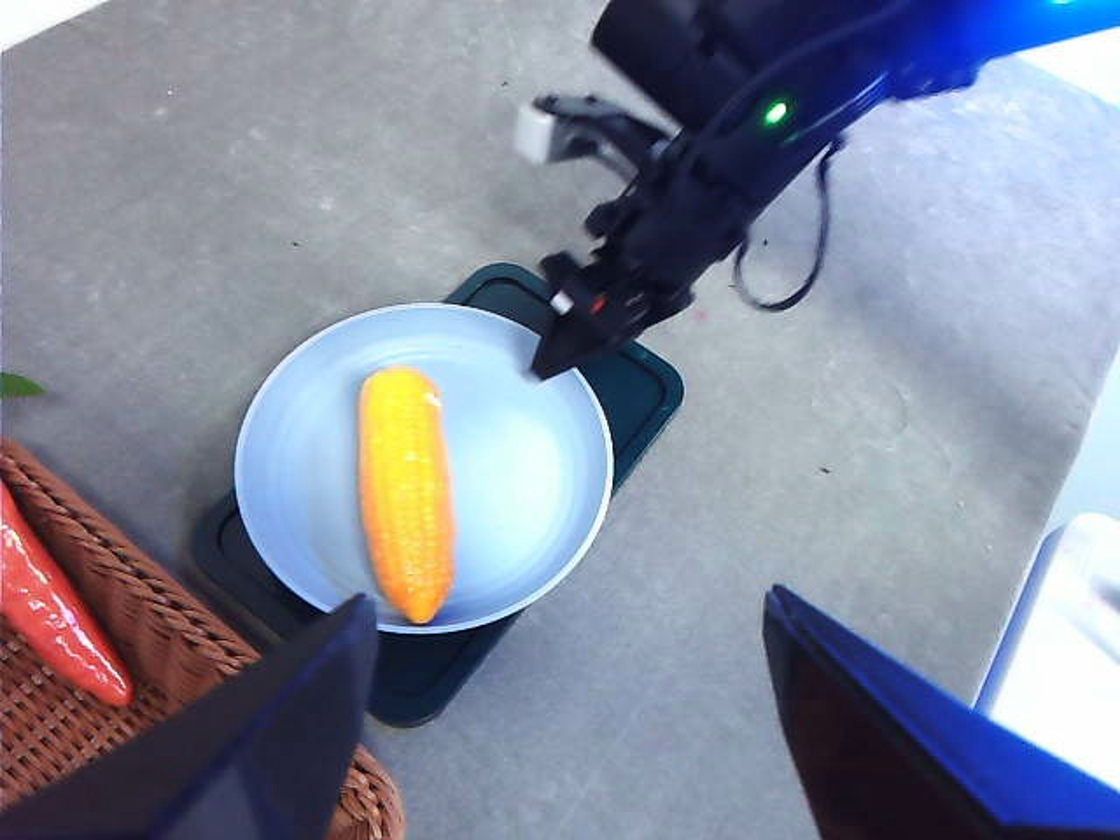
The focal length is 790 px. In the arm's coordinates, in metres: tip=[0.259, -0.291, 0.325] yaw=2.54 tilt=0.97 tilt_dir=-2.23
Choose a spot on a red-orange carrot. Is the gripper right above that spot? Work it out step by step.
Red-orange carrot: pixel (44, 604)
Going straight down, the gripper lands: below the picture
Offset right in the picture ≈ -0.220 m
Offset up in the picture ≈ 0.093 m
Picture right, in the arm's axes = (cos(yaw), sin(yaw)) = (cos(2.54), sin(2.54)) = (-0.824, 0.566)
Picture up, in the arm's axes = (-sin(yaw), cos(yaw)) = (-0.566, -0.824)
Move = offset right × picture right + offset up × picture up = -0.220 × (-0.824, 0.566) + 0.093 × (-0.566, -0.824) = (0.129, -0.201) m
Goal = tip + move = (0.259, -0.291) + (0.129, -0.201) = (0.388, -0.492) m
Distance to move = √(0.129² + (-0.201)²) = 0.239 m
Lined up (within 0.02 m)? 0.239 ≥ 0.02, so no
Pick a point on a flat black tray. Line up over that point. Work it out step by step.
Flat black tray: pixel (639, 375)
Going straight down, the gripper lands: below the picture
Offset right in the picture ≈ 0.063 m
Offset up in the picture ≈ 0.274 m
Picture right, in the arm's axes = (cos(yaw), sin(yaw)) = (cos(2.54), sin(2.54)) = (-0.824, 0.566)
Picture up, in the arm's axes = (-sin(yaw), cos(yaw)) = (-0.566, -0.824)
Move = offset right × picture right + offset up × picture up = 0.063 × (-0.824, 0.566) + 0.274 × (-0.566, -0.824) = (-0.207, -0.190) m
Goal = tip + move = (0.259, -0.291) + (-0.207, -0.190) = (0.052, -0.481) m
Distance to move = √((-0.207)² + (-0.190)²) = 0.281 m
Lined up already (within 0.02 m)? 0.281 ≥ 0.02, so no
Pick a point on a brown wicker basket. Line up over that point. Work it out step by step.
Brown wicker basket: pixel (70, 737)
Going straight down, the gripper lands: below the picture
Offset right in the picture ≈ -0.211 m
Offset up in the picture ≈ 0.046 m
Picture right, in the arm's axes = (cos(yaw), sin(yaw)) = (cos(2.54), sin(2.54)) = (-0.824, 0.566)
Picture up, in the arm's axes = (-sin(yaw), cos(yaw)) = (-0.566, -0.824)
Move = offset right × picture right + offset up × picture up = -0.211 × (-0.824, 0.566) + 0.046 × (-0.566, -0.824) = (0.148, -0.157) m
Goal = tip + move = (0.259, -0.291) + (0.148, -0.157) = (0.407, -0.448) m
Distance to move = √(0.148² + (-0.157)²) = 0.216 m
Lined up already (within 0.02 m)? 0.216 ≥ 0.02, so no
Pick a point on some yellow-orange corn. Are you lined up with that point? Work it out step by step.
Yellow-orange corn: pixel (406, 492)
Going straight down, the gripper lands: below the picture
Offset right in the picture ≈ -0.070 m
Offset up in the picture ≈ 0.162 m
Picture right, in the arm's axes = (cos(yaw), sin(yaw)) = (cos(2.54), sin(2.54)) = (-0.824, 0.566)
Picture up, in the arm's axes = (-sin(yaw), cos(yaw)) = (-0.566, -0.824)
Move = offset right × picture right + offset up × picture up = -0.070 × (-0.824, 0.566) + 0.162 × (-0.566, -0.824) = (-0.034, -0.173) m
Goal = tip + move = (0.259, -0.291) + (-0.034, -0.173) = (0.225, -0.464) m
Distance to move = √((-0.034)² + (-0.173)²) = 0.176 m
Lined up (within 0.02 m)? 0.176 ≥ 0.02, so no
